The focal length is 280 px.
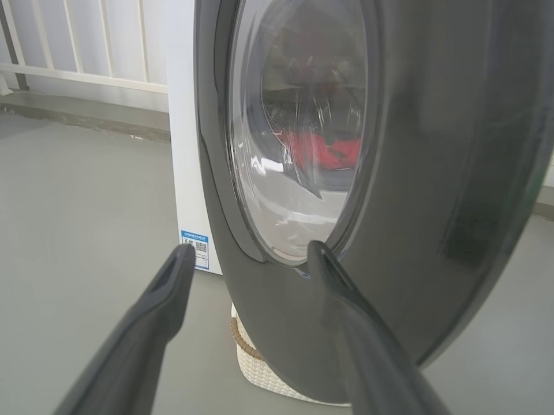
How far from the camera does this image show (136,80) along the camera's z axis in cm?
137.4

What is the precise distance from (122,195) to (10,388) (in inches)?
26.32

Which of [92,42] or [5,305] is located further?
[92,42]

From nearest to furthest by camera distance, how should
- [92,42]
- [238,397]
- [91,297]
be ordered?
1. [238,397]
2. [91,297]
3. [92,42]

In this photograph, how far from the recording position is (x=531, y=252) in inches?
40.72

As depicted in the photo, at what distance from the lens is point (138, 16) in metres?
1.206

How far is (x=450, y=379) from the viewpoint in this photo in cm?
57.3

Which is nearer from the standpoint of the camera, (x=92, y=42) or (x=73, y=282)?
(x=73, y=282)

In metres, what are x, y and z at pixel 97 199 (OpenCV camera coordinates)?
(-0.625, -0.027, 0.937)

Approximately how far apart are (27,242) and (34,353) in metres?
0.380

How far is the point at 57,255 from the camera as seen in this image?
702mm

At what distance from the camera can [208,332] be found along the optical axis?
1.915ft

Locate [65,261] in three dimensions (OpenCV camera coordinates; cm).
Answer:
(-55.4, 14.2, 68.9)

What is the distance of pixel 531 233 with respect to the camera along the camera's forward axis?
1.151 metres

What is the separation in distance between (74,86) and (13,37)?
34.1cm

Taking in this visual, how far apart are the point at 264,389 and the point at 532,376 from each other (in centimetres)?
59.8

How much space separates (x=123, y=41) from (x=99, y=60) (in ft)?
0.623

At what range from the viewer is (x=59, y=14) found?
1.258m

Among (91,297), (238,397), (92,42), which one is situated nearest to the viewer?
(238,397)

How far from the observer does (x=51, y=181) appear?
1007mm

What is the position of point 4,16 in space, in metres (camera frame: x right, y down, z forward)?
(-1.348, -0.957, 1.277)

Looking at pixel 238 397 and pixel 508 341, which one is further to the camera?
pixel 508 341

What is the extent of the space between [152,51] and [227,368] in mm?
1366
